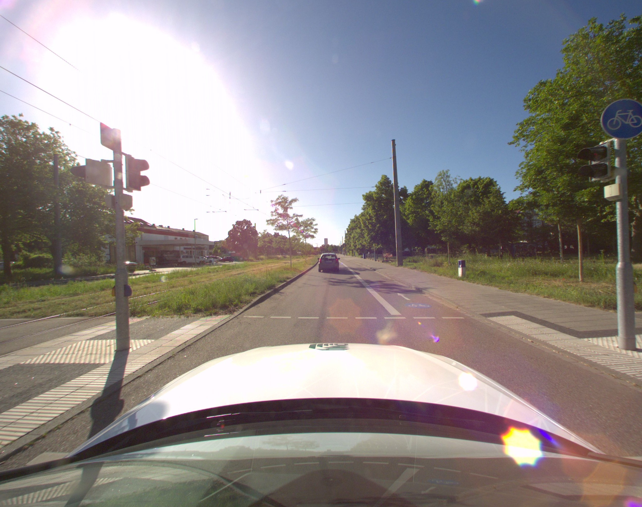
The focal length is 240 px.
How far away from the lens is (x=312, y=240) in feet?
104

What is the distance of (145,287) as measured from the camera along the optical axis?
1195cm

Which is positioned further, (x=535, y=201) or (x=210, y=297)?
(x=535, y=201)

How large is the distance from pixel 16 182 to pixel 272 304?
28.4m

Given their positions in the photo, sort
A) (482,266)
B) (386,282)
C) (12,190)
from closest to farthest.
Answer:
(386,282) → (482,266) → (12,190)

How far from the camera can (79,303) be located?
8.27m

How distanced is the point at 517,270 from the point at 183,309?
13.7 metres

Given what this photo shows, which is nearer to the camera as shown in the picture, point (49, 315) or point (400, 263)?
point (49, 315)

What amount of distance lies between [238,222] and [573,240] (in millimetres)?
71907

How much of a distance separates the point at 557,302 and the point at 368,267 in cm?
1751

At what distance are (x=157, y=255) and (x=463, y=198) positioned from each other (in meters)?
60.6

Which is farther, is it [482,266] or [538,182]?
[482,266]

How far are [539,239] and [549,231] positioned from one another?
1381 mm

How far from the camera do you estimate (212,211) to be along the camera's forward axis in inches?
879

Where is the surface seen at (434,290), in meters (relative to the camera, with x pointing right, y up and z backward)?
(4.16, -1.43, -9.20)

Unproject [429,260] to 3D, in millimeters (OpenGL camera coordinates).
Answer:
(8513, -708, -19648)

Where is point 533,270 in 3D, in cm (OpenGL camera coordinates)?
(925, -81, -1067)

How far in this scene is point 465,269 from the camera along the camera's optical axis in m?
14.1

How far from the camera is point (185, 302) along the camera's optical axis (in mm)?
7115

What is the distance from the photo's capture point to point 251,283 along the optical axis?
9788 mm

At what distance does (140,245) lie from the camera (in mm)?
47352

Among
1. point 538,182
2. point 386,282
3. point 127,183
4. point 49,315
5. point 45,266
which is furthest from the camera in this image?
point 45,266

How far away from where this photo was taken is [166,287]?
1139 centimetres
